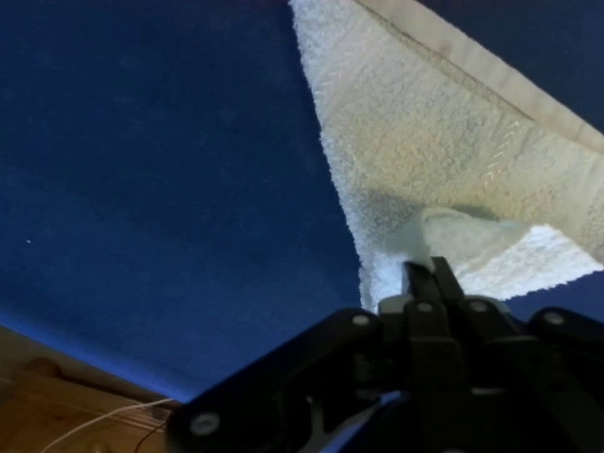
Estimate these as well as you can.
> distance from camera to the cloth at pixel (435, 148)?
~0.233 m
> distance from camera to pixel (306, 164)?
~0.247 m
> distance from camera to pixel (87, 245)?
~0.267 m
